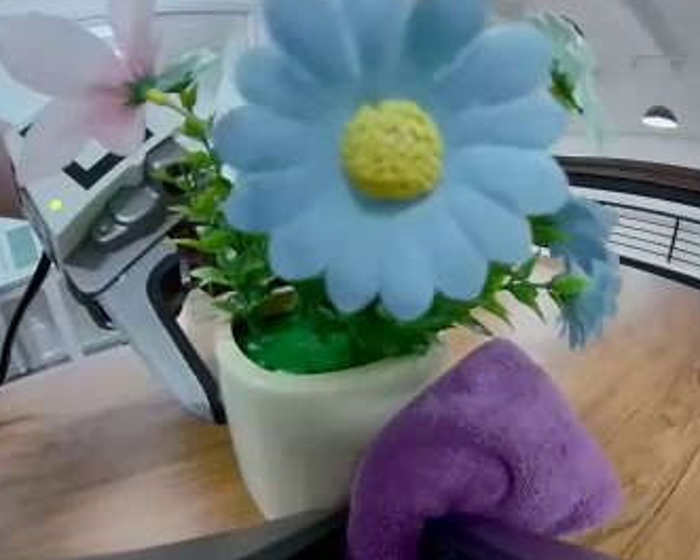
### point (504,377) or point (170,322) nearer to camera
point (504,377)

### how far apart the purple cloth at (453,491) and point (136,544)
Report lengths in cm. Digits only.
15.0

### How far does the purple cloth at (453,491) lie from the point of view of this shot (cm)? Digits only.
6.0

